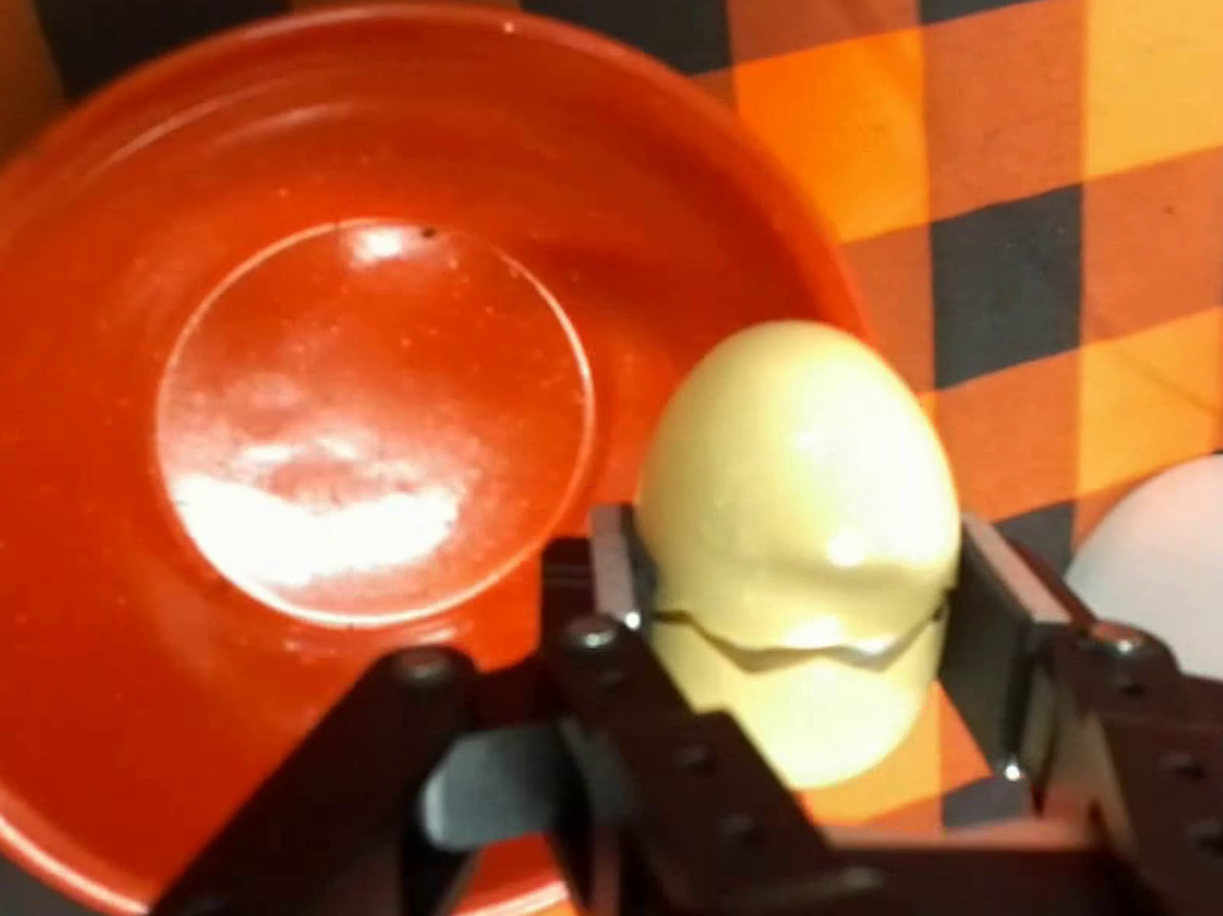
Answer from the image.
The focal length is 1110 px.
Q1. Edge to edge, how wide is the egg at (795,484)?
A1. 4.1 cm

